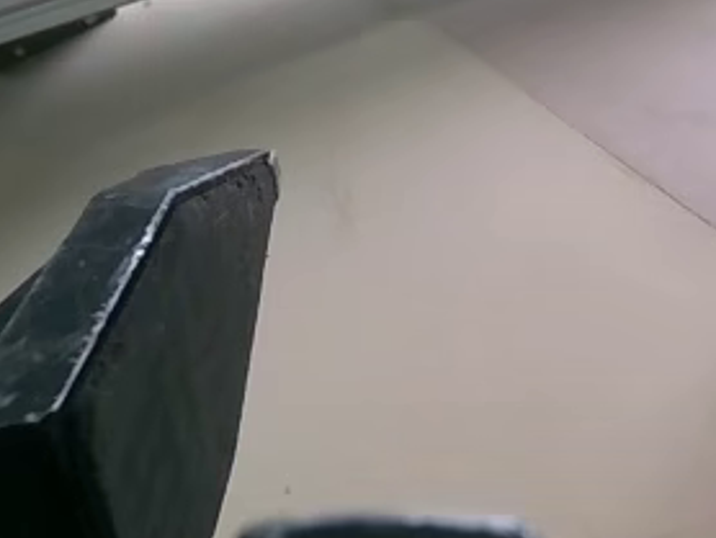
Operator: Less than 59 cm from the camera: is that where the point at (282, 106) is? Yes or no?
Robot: yes
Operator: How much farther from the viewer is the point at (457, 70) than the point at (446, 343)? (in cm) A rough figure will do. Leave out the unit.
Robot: 8
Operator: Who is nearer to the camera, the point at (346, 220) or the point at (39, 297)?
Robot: point at (39, 297)
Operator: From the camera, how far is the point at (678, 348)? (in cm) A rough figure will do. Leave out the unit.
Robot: 28
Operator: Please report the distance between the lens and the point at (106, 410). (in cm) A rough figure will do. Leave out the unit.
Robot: 7
